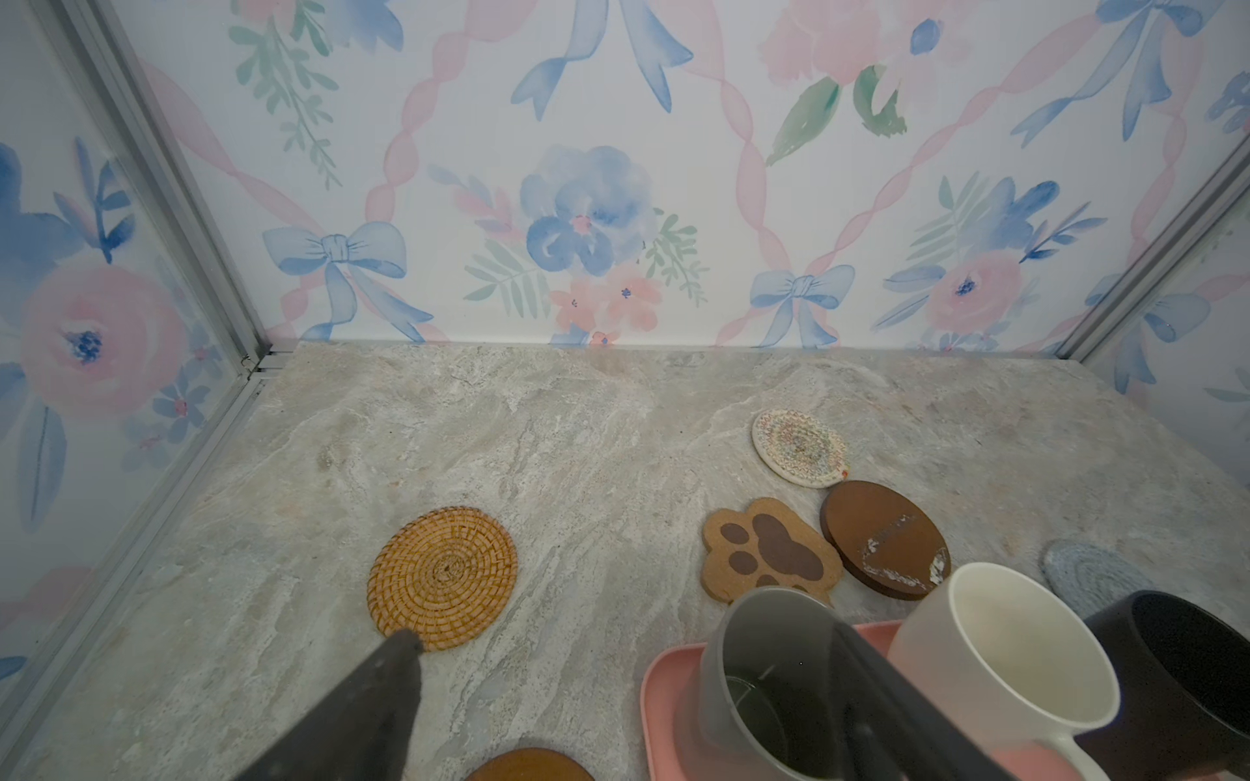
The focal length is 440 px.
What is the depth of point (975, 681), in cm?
22.9
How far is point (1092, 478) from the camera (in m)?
0.471
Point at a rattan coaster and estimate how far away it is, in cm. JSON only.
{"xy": [444, 567], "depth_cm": 33.2}
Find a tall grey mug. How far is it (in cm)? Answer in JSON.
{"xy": [749, 750], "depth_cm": 18.6}
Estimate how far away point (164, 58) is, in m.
0.366
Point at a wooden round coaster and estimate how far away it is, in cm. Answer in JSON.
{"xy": [887, 541], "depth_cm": 38.4}
